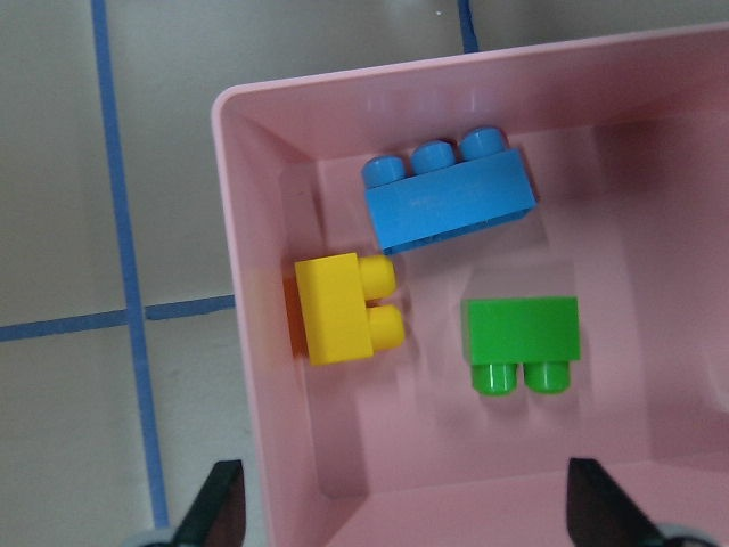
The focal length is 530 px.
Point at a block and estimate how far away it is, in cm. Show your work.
Location: (345, 331)
Endpoints: (341, 254), (359, 358)
Span in pixels = √((359 - 341)² + (358 - 254)²) = 106 px
True span ≈ 6.3 cm
Depth = focal length × true span / span in pixels = 530 × 6.3 / 106 = 31.5 cm
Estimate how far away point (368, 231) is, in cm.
34.6
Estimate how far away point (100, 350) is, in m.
0.351
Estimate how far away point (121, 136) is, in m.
0.358
